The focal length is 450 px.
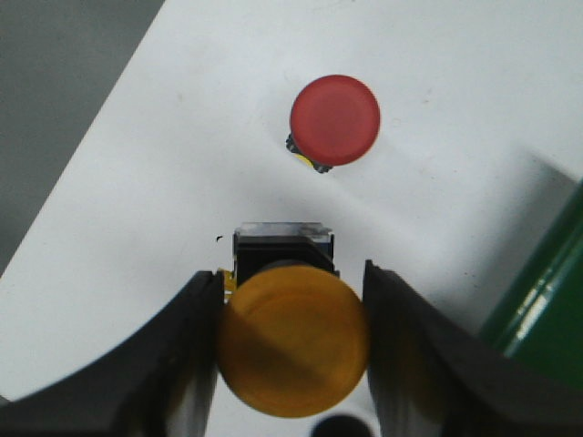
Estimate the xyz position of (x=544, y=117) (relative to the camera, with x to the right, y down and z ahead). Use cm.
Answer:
(14.4, -4.6, 25.7)

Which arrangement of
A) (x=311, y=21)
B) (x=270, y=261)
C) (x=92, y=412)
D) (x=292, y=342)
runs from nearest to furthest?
(x=92, y=412), (x=292, y=342), (x=270, y=261), (x=311, y=21)

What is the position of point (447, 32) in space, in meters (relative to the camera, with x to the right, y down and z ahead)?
(0.088, -0.093, 0.253)

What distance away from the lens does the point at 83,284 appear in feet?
0.872

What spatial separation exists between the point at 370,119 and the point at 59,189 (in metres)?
0.186

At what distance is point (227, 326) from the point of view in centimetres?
10.8

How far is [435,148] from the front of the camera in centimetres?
25.9

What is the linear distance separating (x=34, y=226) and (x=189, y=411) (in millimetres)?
219

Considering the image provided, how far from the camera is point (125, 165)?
26.0 cm

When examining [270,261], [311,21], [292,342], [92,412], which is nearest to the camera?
[92,412]

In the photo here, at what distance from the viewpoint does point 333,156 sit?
0.187 m

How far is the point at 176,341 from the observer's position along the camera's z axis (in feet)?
0.274

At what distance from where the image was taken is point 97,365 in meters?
0.075

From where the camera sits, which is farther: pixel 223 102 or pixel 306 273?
pixel 223 102

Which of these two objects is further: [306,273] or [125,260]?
[125,260]

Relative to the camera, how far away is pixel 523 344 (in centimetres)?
19.6

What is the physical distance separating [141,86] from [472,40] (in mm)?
189

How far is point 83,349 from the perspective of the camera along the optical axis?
26.9 cm

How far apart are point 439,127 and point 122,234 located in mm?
195

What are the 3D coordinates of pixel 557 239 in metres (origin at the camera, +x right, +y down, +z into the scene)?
(0.117, 0.018, 0.199)

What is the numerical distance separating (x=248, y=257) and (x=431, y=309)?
0.063m

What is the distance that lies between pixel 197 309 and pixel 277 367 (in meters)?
0.024

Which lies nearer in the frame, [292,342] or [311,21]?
[292,342]
